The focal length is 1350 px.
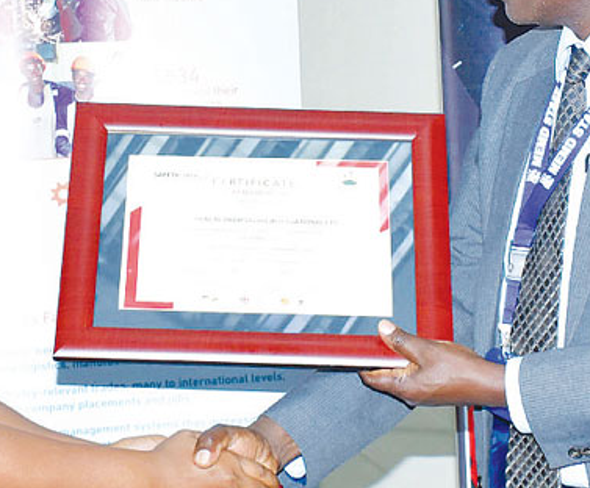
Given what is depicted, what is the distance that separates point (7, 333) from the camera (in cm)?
384

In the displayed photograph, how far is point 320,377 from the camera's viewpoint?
3.02 meters

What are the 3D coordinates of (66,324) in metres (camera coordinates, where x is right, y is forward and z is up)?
(-0.42, 2.48, -0.15)

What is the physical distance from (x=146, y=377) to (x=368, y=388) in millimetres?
1166

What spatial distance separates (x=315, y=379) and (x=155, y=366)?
108 cm

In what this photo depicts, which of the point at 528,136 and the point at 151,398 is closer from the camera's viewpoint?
the point at 528,136

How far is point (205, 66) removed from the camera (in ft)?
13.0

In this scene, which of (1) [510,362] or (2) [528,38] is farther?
(2) [528,38]

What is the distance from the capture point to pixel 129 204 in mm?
2577

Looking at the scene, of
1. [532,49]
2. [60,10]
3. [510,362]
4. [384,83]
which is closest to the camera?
[510,362]

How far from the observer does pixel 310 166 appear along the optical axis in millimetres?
2643

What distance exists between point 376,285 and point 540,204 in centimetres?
34

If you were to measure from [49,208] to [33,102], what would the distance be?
31cm

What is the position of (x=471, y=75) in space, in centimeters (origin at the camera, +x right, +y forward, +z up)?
(47, 366, 45)

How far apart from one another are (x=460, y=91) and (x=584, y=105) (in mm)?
1099

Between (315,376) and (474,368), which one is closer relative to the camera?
(474,368)

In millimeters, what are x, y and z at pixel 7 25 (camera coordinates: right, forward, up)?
(-815, 3793, 618)

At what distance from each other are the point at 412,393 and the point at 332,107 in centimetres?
399

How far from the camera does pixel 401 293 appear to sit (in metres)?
2.57

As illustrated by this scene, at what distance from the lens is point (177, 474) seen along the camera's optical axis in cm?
244

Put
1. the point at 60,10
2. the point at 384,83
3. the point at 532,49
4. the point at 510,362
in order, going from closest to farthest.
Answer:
the point at 510,362, the point at 532,49, the point at 60,10, the point at 384,83

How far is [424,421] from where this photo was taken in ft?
20.3

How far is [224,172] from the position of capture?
8.62 ft
